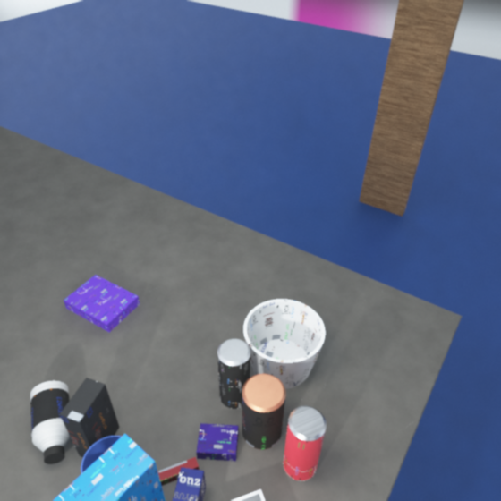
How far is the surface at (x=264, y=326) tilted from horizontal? 81 degrees
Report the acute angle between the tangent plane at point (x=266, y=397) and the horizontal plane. 0 degrees
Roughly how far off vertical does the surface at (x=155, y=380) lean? 90 degrees
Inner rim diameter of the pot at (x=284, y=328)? 13 centimeters
